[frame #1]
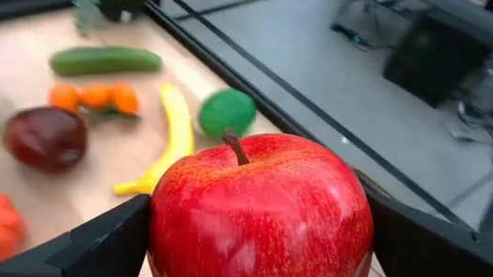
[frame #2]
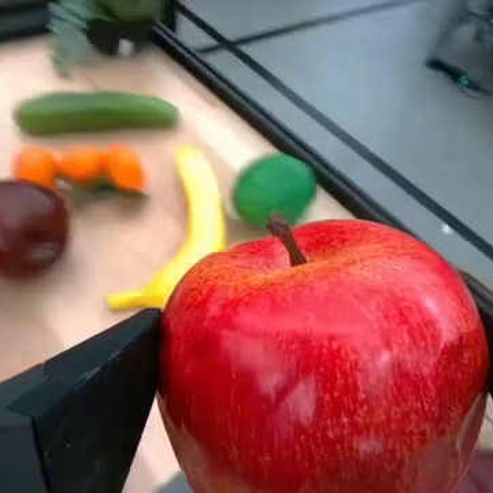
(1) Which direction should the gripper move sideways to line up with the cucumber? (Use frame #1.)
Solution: Left
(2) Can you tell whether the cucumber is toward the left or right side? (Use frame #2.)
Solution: Left
